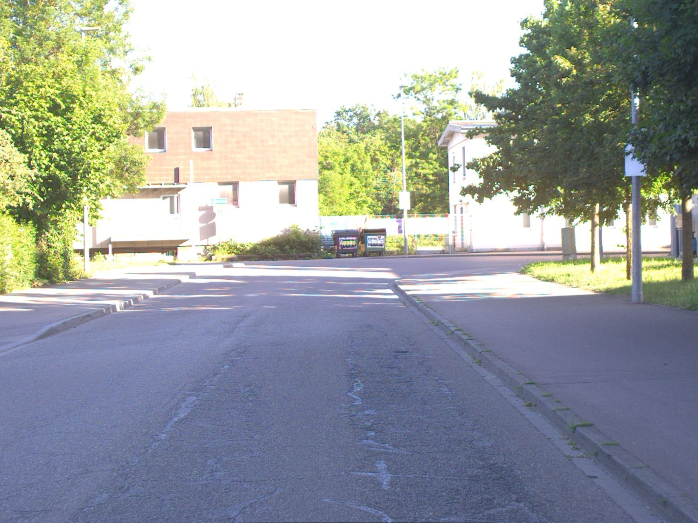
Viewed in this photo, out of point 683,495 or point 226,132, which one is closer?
point 683,495

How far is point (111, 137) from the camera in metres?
45.3

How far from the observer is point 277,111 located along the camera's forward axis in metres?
75.9

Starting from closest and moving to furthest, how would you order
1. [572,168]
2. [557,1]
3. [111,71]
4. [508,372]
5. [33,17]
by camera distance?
[508,372], [572,168], [557,1], [111,71], [33,17]

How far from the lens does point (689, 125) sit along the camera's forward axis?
755 inches

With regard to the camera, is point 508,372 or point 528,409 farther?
point 508,372

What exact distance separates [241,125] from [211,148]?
195cm

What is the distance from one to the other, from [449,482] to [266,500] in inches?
52.0

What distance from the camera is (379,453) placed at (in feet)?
34.8

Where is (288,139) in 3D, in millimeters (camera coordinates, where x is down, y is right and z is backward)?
(-6157, -3088, -75997)

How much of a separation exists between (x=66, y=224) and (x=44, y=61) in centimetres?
1053

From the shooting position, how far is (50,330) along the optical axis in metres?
24.8

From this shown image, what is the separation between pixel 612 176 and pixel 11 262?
52.2 feet

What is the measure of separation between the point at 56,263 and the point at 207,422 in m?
33.3

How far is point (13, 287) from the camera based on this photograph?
124 feet

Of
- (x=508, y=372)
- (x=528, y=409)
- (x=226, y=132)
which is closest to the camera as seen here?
(x=528, y=409)

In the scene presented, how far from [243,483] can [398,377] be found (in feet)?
22.5

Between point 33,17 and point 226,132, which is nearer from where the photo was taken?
point 33,17

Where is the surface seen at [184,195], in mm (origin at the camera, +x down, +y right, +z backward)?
(-3349, -8336, -75495)

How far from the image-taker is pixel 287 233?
7603 centimetres

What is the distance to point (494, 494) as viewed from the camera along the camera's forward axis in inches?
356

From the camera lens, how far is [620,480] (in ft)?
31.5

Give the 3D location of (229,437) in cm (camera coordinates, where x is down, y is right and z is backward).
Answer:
(134, -92, -1141)
